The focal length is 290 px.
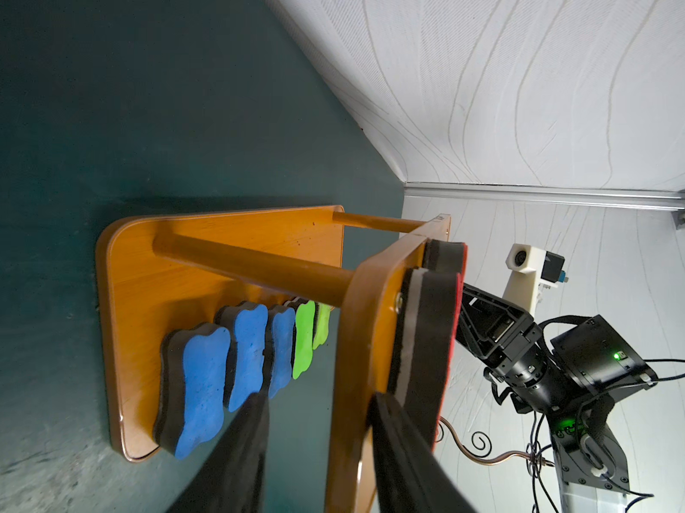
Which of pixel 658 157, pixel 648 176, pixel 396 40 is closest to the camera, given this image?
pixel 396 40

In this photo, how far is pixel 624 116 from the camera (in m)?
0.384

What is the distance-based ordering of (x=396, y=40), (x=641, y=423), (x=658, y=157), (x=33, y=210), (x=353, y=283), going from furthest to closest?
(x=641, y=423) > (x=658, y=157) > (x=396, y=40) > (x=33, y=210) > (x=353, y=283)

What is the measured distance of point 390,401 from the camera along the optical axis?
3.54 inches

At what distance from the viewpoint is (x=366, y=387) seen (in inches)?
3.29

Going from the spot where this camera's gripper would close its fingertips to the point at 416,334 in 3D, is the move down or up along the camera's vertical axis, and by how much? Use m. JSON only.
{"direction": "up", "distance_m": 0.022}

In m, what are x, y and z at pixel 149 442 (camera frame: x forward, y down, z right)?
(0.169, 0.106, -0.118)

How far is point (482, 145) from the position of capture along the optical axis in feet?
1.697

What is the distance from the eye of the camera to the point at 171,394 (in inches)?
6.43

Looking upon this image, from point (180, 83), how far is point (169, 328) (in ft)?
0.454

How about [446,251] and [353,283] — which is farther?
[446,251]

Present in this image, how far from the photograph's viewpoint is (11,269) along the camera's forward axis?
0.354ft

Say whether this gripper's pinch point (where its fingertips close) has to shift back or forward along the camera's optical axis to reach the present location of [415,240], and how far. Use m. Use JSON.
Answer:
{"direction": "forward", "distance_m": 0.046}

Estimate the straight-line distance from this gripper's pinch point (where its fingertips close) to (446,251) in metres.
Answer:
0.100

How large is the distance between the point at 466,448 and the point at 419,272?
841 mm

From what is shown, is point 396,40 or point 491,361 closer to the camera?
point 396,40

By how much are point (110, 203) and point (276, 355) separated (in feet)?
0.533

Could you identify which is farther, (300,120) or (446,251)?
(300,120)

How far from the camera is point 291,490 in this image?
1.255 ft

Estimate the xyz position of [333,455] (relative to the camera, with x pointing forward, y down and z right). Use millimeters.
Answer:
(91, 58, -3)

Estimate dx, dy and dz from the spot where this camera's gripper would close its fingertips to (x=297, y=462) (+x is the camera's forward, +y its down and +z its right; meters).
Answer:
(0.292, 0.210, -0.054)

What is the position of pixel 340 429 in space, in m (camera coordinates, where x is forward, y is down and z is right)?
(0.088, 0.049, -0.001)

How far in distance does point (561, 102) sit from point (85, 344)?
1.645ft

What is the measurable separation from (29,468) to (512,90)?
485 mm

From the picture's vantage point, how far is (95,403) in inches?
5.71

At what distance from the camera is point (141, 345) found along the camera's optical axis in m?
0.154

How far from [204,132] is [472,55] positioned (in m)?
0.264
